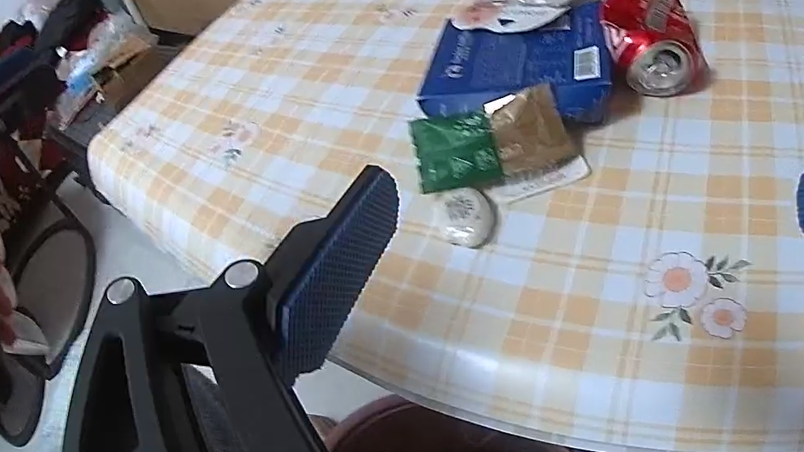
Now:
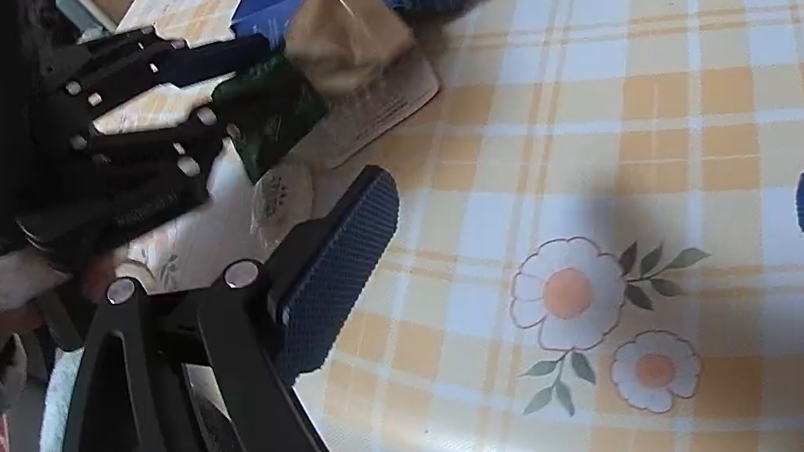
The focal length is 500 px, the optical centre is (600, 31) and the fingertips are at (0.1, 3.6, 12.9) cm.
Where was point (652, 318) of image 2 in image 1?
[722, 292]
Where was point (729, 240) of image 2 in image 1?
[761, 258]
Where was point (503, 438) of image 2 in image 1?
[637, 355]
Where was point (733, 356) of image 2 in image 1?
[762, 311]
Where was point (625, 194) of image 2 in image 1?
[708, 232]
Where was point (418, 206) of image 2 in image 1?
[580, 231]
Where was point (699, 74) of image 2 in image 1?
[748, 178]
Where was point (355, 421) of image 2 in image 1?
[530, 356]
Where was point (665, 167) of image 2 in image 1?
[729, 221]
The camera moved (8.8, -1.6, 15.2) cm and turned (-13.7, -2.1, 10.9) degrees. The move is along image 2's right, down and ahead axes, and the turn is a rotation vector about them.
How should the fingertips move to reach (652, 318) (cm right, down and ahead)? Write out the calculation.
Same point in image 1: (722, 292)
Lens distortion: too large to triangulate
Depth ~ 13.3 cm
Right of the camera ~ 1.6 cm
Down from the camera ~ 8.7 cm
Offset = (right, down, depth) - fingertips = (1.6, 8.7, 13.3) - (0.1, 3.6, 12.9) = (1.5, 5.1, 0.4) cm
Between the fingers? no
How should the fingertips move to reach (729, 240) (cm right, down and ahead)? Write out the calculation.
Same point in image 1: (761, 258)
Lens distortion: too large to triangulate
Depth ~ 14.3 cm
Right of the camera ~ 4.0 cm
Down from the camera ~ 6.5 cm
Offset = (right, down, depth) - fingertips = (4.0, 6.5, 14.3) - (0.1, 3.6, 12.9) = (3.9, 2.9, 1.4) cm
Between the fingers? no
